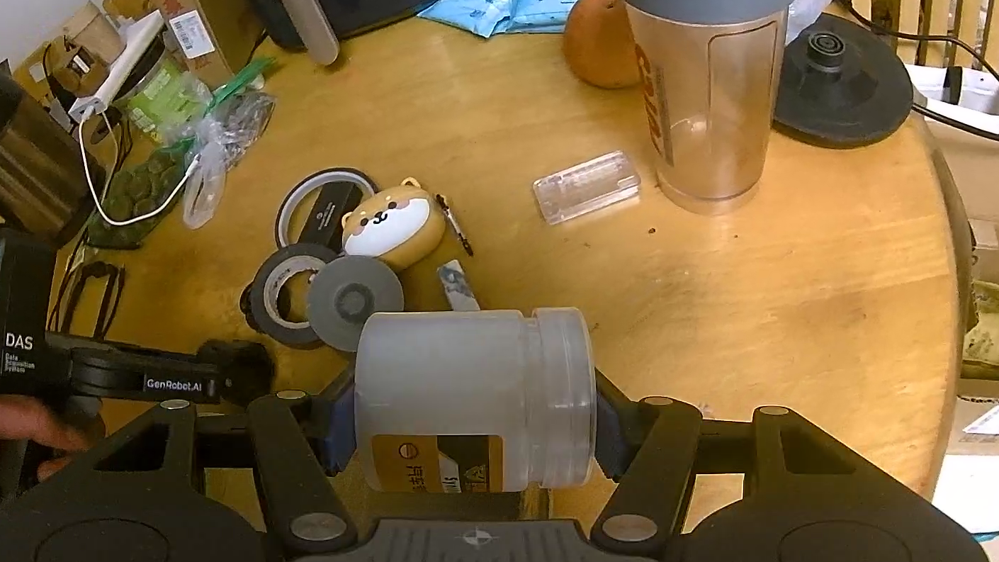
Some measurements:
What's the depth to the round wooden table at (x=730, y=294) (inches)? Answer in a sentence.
Along the camera's viewing axis, the round wooden table at (x=730, y=294) is 11.0 inches out.
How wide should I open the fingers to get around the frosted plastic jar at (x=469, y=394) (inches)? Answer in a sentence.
The span of the frosted plastic jar at (x=469, y=394) from edge to edge is 2.1 inches.
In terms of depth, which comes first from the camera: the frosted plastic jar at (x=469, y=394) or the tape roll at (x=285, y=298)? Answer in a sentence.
Of the frosted plastic jar at (x=469, y=394) and the tape roll at (x=285, y=298), nearest the camera position is the frosted plastic jar.
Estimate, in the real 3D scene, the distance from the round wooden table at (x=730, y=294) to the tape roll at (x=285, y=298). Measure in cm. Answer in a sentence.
The segment joining the round wooden table at (x=730, y=294) and the tape roll at (x=285, y=298) has a length of 30.3 centimeters.
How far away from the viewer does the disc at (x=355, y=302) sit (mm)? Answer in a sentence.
The camera sees the disc at (x=355, y=302) at a depth of 302 millimeters.
